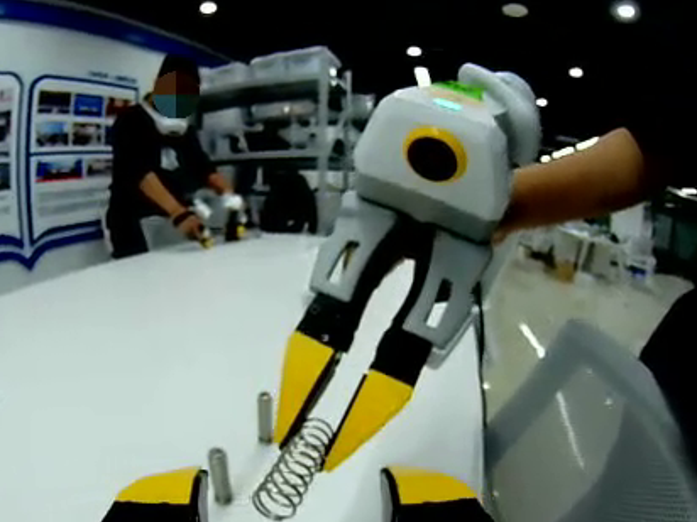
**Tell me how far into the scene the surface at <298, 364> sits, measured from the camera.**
14.2 centimeters

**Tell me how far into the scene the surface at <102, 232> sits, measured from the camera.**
211.4 centimeters

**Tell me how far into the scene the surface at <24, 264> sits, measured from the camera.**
151.1 centimeters

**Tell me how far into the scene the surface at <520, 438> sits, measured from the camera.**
31.0 centimeters

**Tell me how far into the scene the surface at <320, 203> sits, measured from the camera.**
229.5 centimeters

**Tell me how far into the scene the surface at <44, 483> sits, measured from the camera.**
18.8 centimeters

